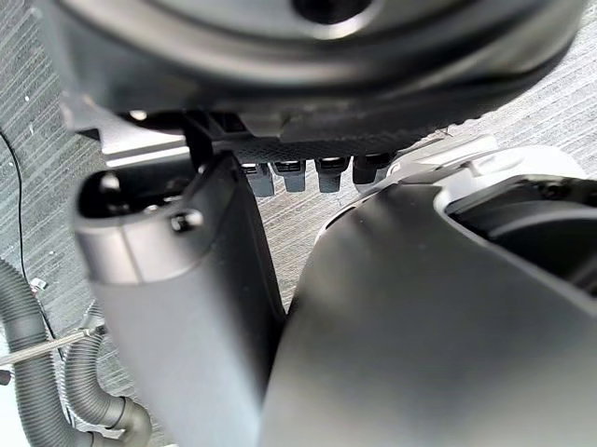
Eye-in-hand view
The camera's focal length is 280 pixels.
<question>What's the distance to the spot at pixel (277, 19) from the camera position?</question>
<answer>It's about 0.039 metres away.</answer>
<question>Estimate depth: the spot at pixel (563, 250).</question>
<answer>Looks like 0.065 metres.</answer>
<question>Estimate, in the real 3D scene, the distance from the spot at pixel (361, 313) to the spot at pixel (489, 167).</question>
<answer>~0.115 metres</answer>
<question>For this photo, is the spot at pixel (41, 171) or the spot at pixel (203, 379) closer to the camera?</question>
<answer>The spot at pixel (203, 379), it seems.</answer>
<question>Tell me if the spot at pixel (361, 313) is farther away than the spot at pixel (465, 182). (yes/no)</question>
<answer>No.</answer>
<question>Need depth of the spot at pixel (489, 167) from the camera.</question>
<answer>Around 0.134 metres.</answer>
<question>How far are the spot at pixel (465, 182) and the spot at pixel (277, 19) from each other?</question>
<answer>I'd say 0.110 metres.</answer>
<question>How far is the spot at pixel (41, 171) from the spot at pixel (203, 379)?</question>
<answer>Around 1.099 metres, point to point.</answer>
